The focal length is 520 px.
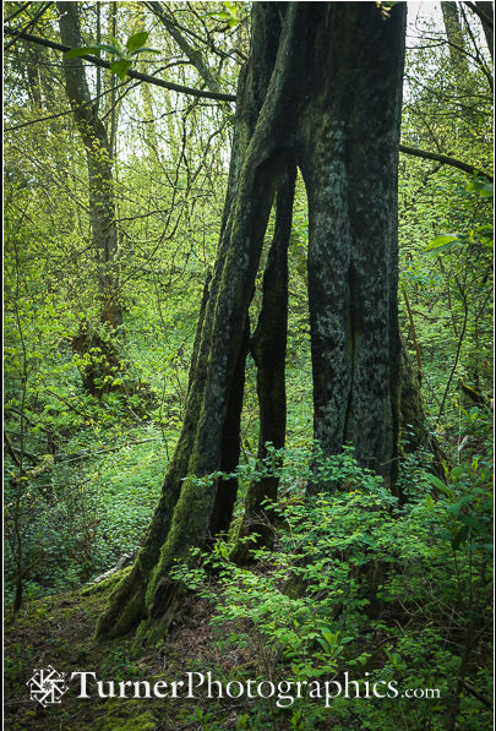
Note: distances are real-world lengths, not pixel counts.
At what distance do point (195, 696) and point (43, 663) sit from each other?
1.49 meters

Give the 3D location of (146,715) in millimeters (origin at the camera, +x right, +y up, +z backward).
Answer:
(-555, -1912, -2819)

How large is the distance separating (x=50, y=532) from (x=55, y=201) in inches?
213

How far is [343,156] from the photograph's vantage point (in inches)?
139

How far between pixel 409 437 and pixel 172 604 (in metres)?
2.26

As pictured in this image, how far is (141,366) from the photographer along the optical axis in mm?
7475

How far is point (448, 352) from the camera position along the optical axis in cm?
678

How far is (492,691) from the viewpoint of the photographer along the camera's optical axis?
2312mm

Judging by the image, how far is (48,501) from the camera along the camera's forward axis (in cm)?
669

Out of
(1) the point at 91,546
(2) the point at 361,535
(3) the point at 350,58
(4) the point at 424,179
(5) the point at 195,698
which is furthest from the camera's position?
(4) the point at 424,179

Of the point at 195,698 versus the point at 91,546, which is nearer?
the point at 195,698

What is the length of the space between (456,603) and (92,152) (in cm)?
793

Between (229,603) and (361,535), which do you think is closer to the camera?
(361,535)

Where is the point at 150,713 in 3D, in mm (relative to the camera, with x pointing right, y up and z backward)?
(-538, -1910, -2837)

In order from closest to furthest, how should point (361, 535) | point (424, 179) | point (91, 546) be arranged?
1. point (361, 535)
2. point (91, 546)
3. point (424, 179)

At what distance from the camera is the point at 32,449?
303 inches

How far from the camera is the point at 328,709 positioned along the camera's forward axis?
2458mm

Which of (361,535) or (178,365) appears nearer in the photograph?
(361,535)

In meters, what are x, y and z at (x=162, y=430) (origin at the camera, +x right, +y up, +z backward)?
(-1.16, -0.88, -7.02)

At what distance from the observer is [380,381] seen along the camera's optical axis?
139 inches

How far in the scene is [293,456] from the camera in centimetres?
315

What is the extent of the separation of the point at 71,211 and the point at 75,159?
3.19 feet

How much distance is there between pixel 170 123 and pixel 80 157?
77.7 inches
